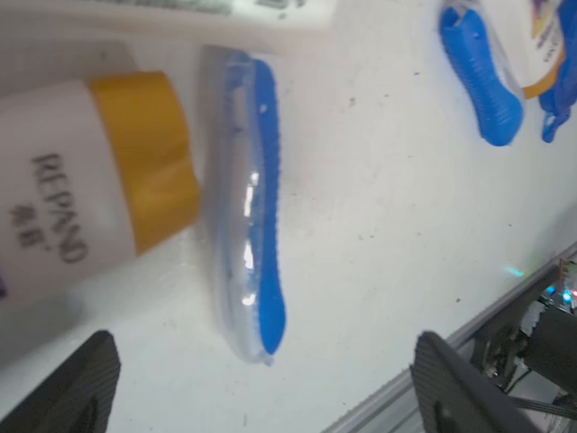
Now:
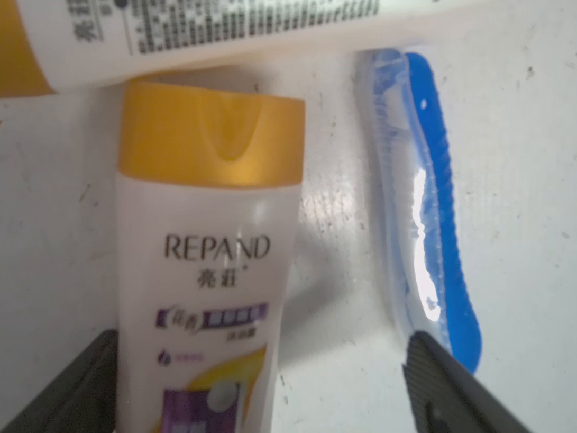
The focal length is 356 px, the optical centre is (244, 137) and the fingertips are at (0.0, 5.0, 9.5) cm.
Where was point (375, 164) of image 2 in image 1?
[215, 156]
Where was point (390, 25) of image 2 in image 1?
[241, 28]
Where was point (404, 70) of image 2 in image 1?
[250, 74]
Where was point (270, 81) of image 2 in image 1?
[124, 56]
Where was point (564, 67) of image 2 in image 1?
[376, 104]
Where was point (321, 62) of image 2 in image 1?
[177, 49]
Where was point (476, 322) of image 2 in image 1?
[283, 305]
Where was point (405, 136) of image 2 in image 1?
[245, 134]
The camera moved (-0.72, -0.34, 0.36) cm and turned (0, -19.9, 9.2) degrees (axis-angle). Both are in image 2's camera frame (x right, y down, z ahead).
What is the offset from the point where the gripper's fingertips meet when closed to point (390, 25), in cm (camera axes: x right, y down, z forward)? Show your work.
In image 1: (241, 28)
Lens distortion: small
Without the rotation = (241, 28) rotated by (0, 19.9, -9.2) degrees = (350, 14)
Disparity in x = 350 - 390 = -40 px
Pixels from centre = 350 - 244 = 106 px
Depth = (focal length · move right - pixels from centre · move ahead) / disparity = (356 · (-0.72) - 106 · 0.36) / (-40) = (-256.32 - 38.16) / (-40) = -294.48 / (-40) = 7.4 cm
Right of the camera = (x - centre x) · depth / focal length = (390 - 244) · 7.4 / 356 = 3.0 cm
Down from the camera = (y - centre y) · depth / focal length = (25 - 137) · 7.4 / 356 = -2.3 cm
Offset = (right, down, depth) - fingertips = (3.0, -2.3, 7.4) - (0.0, 5.0, 9.5) = (3.0, -7.3, -2.1) cm
Would closing now pinch that exact spot? no
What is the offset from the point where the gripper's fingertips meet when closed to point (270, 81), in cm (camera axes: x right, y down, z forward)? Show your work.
In image 1: (124, 56)
Lens distortion: small
Without the rotation = (124, 56) rotated by (0, 19.9, -9.2) degrees = (241, 70)
Disparity in x = 241 - 270 = -29 px
Pixels from centre = 241 - 244 = -3 px
Depth = (focal length · move right - pixels from centre · move ahead) / disparity = (356 · (-0.72) - (-3) · 0.36) / (-29) = (-256.32 - (-1.08)) / (-29) = -255.24 / (-29) = 8.8 cm
Right of the camera = (x - centre x) · depth / focal length = (270 - 244) · 8.8 / 356 = 0.6 cm
Down from the camera = (y - centre y) · depth / focal length = (81 - 137) · 8.8 / 356 = -1.4 cm
Offset = (right, down, depth) - fingertips = (0.6, -1.4, 8.8) - (0.0, 5.0, 9.5) = (0.6, -6.4, -0.7) cm
Would closing now pinch that exact spot? no
